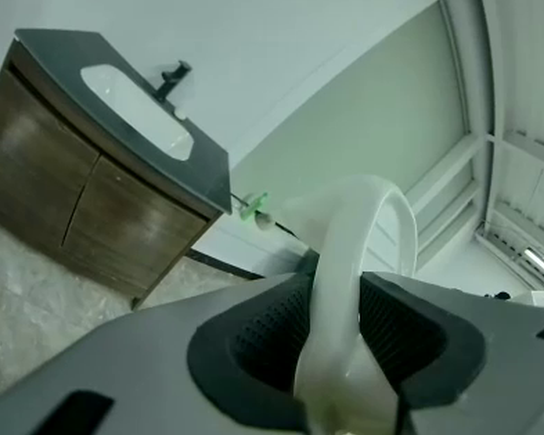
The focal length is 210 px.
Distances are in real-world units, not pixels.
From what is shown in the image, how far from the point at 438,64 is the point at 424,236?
2335mm

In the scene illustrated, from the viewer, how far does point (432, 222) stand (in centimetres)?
244.9

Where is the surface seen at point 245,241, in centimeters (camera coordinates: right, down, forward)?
(-18.2, 16.8, 150.5)

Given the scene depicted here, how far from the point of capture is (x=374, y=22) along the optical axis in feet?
2.156

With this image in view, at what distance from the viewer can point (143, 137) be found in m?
0.543

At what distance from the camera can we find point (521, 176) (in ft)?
4.782

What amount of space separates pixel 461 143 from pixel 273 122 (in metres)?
2.136

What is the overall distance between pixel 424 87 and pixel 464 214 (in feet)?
9.569

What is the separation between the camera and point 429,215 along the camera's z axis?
231.2 cm

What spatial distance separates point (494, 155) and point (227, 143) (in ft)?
9.298

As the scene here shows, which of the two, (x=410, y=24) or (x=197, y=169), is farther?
(x=410, y=24)

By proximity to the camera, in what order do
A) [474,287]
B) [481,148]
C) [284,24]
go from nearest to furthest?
[284,24]
[481,148]
[474,287]

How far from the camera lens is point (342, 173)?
4.945ft

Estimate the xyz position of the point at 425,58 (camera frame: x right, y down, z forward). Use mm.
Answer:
(1043, -1110, 929)

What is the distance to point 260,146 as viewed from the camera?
3.973 feet

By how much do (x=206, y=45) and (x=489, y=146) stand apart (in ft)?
9.726

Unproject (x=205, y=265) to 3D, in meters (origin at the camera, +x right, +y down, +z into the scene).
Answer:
(-0.461, 0.333, 1.505)

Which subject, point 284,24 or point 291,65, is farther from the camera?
point 291,65

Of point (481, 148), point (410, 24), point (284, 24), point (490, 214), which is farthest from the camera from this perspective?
point (490, 214)

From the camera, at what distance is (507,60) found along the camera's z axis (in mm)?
631

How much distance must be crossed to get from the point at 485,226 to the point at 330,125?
457.2cm

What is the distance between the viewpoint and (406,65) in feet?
3.151
